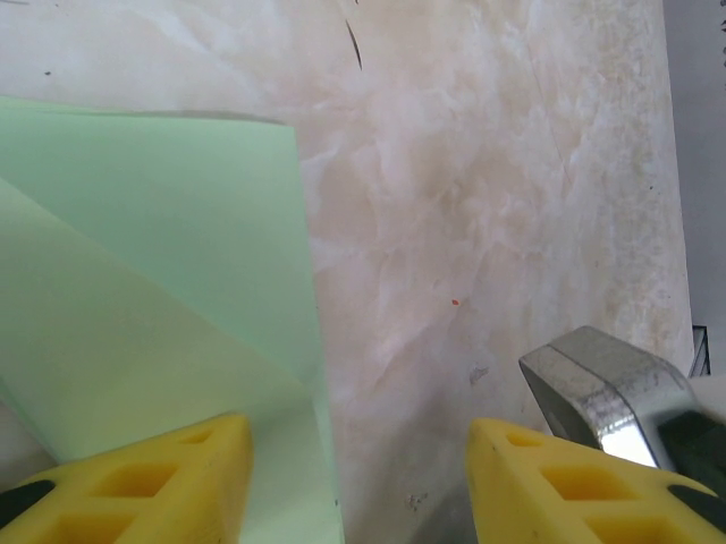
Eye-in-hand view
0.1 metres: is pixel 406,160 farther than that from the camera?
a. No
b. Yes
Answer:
b. Yes
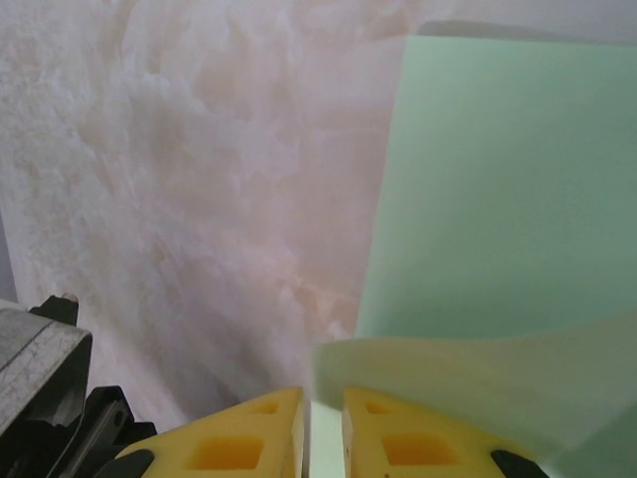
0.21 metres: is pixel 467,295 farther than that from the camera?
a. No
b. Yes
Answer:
a. No
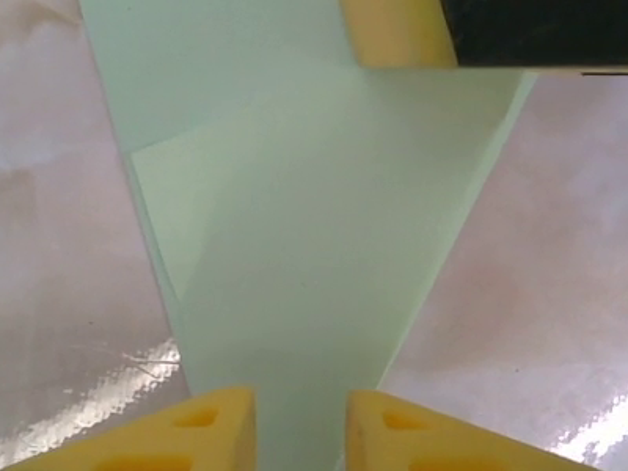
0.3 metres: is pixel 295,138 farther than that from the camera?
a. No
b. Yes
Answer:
a. No
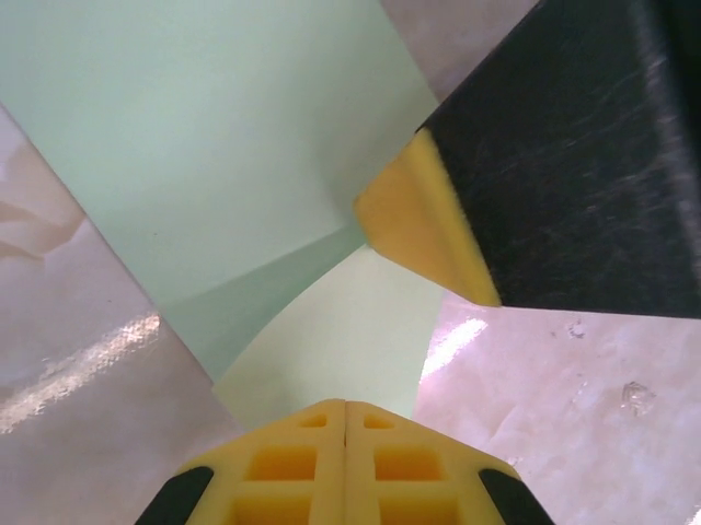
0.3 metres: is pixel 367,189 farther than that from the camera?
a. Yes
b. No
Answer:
b. No
